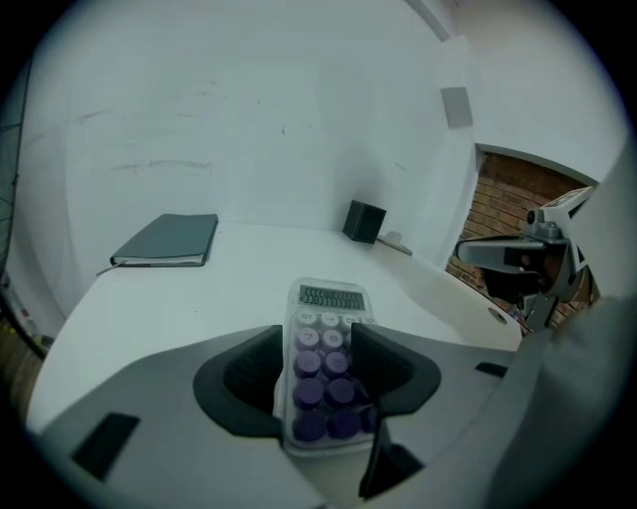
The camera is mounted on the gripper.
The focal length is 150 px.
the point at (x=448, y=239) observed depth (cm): 72.0
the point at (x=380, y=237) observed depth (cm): 58.3
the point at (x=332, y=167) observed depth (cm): 42.2
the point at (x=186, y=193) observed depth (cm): 28.5
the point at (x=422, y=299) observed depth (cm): 26.1
